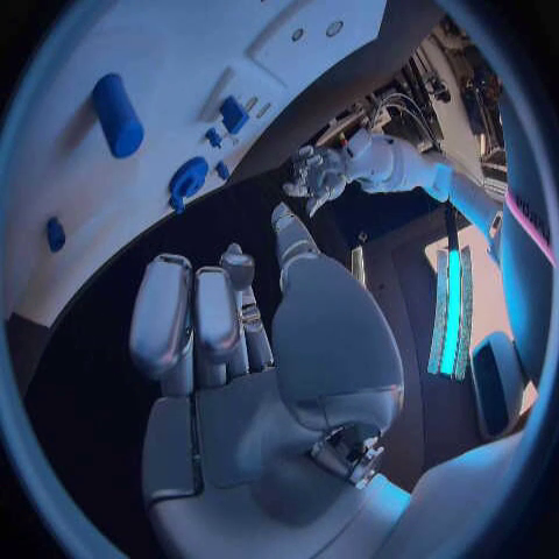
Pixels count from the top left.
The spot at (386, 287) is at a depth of one hundred seventy-nine centimetres.
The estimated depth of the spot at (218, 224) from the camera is seventy-one centimetres.
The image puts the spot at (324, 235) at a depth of one hundred eighty-one centimetres.
